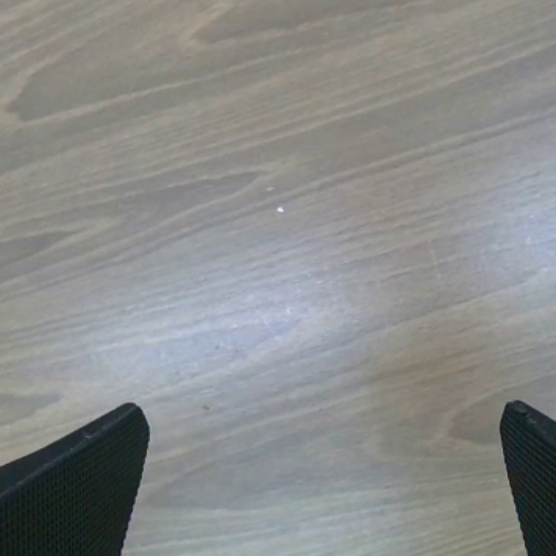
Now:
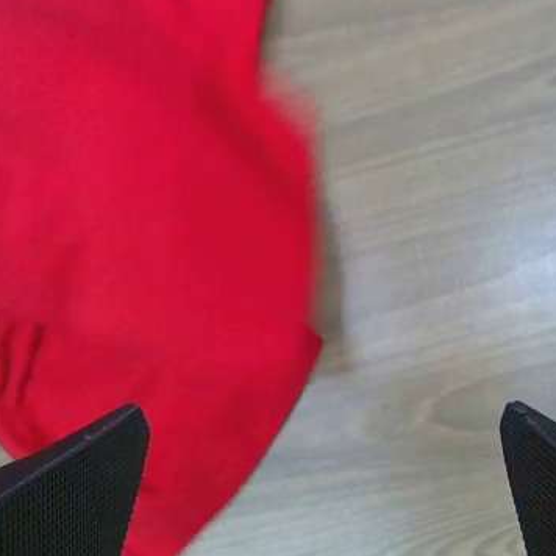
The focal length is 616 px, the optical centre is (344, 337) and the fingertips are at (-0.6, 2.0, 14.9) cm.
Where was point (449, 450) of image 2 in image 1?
[471, 465]
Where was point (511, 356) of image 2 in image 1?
[535, 365]
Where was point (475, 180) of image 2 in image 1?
[491, 178]
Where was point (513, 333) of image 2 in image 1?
[536, 341]
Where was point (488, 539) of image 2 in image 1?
out of view
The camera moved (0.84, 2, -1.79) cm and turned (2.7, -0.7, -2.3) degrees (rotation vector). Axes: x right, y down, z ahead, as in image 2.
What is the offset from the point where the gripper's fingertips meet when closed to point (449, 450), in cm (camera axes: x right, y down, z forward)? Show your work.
In image 1: (471, 465)
Lens distortion: small
Without the rotation = (471, 465) rotated by (-2.7, 0.7, 2.3) degrees = (474, 501)
Disparity in y = 501 − 450 = 51 px
Pixels from centre = 501 − 337 = 164 px
Depth = (focal length × move down − pixels from centre × move ahead) / disparity = (616 × 2 − 164 × (-1.79)) / 51 = (1232 − (-293.56)) / 51 = 1525.56 / 51 = 29.9 cm
Right of the camera = (x − centre x) × depth / focal length = (449 − 344) × 29.9 / 616 = 5.1 cm
Down from the camera = (y − centre y) × depth / focal length = (450 − 337) × 29.9 / 616 = 5.5 cm
From the fingertips = (right, down, depth) − fingertips = (5.1, 5.5, 29.9) − (-0.6, 2.0, 14.9) = (5.7, 3.5, 15.0) cm
Between the fingers? no
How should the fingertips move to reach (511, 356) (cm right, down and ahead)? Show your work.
In image 1: (535, 365)
Lens distortion: small
Without the rotation = (535, 365) rotated by (-2.7, 0.7, 2.3) degrees = (542, 402)
Disparity in y = 402 − 356 = 46 px
Pixels from centre = 402 − 337 = 65 px
Depth = (focal length × move down − pixels from centre × move ahead) / disparity = (616 × 2 − 65 × (-1.79)) / 46 = (1232 − (-116.35)) / 46 = 1348.35 / 46 = 29.3 cm
Right of the camera = (x − centre x) × depth / focal length = (511 − 344) × 29.3 / 616 = 7.9 cm
Down from the camera = (y − centre y) × depth / focal length = (356 − 337) × 29.3 / 616 = 0.9 cm
From the fingertips = (right, down, depth) − fingertips = (7.9, 0.9, 29.3) − (-0.6, 2.0, 14.9) = (8.5, -1.1, 14.4) cm
Between the fingers? no
